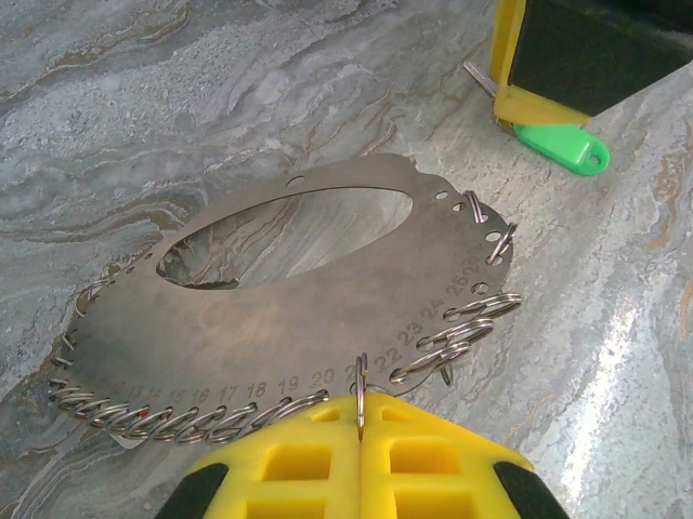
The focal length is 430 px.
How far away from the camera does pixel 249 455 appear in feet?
0.217

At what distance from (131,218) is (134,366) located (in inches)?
2.99

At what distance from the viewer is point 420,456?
72 mm

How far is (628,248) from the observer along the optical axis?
188 millimetres

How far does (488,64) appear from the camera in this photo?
0.229 m

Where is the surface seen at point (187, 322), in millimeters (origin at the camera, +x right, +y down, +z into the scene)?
(-67, 26, 174)

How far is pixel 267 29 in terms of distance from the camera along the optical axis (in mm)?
246

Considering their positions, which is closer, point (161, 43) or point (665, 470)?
point (665, 470)

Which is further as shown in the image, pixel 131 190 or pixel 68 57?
pixel 68 57

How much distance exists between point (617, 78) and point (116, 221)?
220 mm

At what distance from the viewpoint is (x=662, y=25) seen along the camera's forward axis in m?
0.131

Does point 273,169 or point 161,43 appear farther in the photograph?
point 161,43

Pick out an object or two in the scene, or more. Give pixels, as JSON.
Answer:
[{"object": "keyring", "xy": [271, 314]}]

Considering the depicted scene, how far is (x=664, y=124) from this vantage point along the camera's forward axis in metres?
0.209

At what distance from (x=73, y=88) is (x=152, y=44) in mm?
51

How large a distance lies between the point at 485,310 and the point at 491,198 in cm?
9.3

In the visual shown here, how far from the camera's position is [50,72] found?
0.242 m

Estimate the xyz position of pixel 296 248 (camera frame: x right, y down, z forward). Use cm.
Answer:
(-2.6, -0.6, 19.6)
